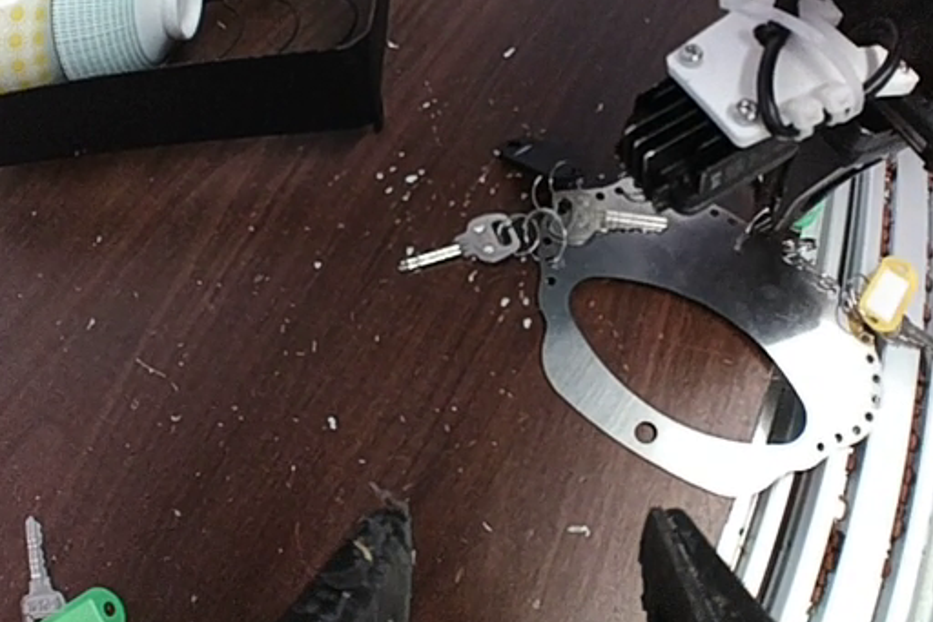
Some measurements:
Which way, right or left, should the green-tagged key at pixel x=95, y=615 be pushed, as seen from the camera, to bring it to the middle of the picture?
Options: left | right
right
A vertical line sweeps across the photo from right to left. Which does it reach last, the yellow tag at pixel x=893, y=285 or the green-tagged key at pixel x=95, y=615?
Options: the yellow tag | the green-tagged key
the green-tagged key
Which of the yellow tag at pixel x=893, y=285 or the green-tagged key at pixel x=95, y=615 could the wrist camera touch with a shorter straight move?
Options: the green-tagged key | the yellow tag
the green-tagged key
